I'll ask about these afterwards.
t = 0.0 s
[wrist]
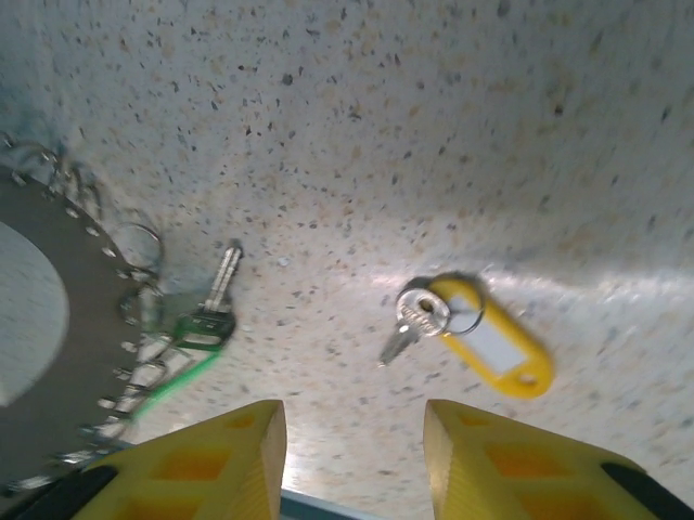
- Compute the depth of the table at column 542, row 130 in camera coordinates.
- Around 106 mm.
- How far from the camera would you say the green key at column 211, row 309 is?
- Around 185 mm.
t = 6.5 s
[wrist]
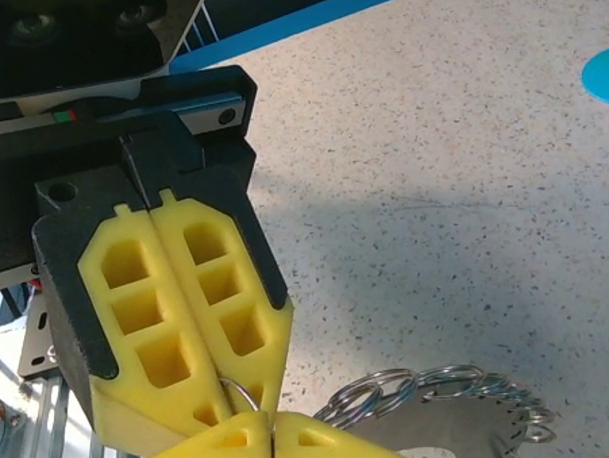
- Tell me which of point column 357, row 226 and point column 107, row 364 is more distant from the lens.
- Point column 357, row 226.
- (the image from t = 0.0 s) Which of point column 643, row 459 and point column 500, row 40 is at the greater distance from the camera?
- Point column 643, row 459.
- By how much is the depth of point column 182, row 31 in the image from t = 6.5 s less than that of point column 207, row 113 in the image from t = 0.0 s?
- 37 mm.
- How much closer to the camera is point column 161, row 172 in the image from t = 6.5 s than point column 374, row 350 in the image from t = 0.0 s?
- 30 mm.
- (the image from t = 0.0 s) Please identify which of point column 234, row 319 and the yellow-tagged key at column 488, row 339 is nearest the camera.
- The yellow-tagged key at column 488, row 339.
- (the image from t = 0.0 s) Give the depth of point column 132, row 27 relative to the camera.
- Around 145 mm.
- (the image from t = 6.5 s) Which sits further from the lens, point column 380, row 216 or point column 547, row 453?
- Point column 380, row 216.
